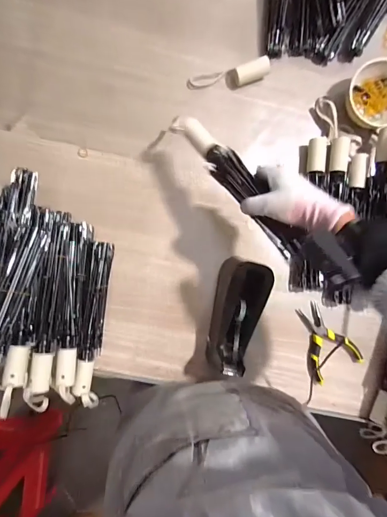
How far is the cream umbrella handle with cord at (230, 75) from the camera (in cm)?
58.9
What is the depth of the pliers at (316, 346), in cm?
61.8
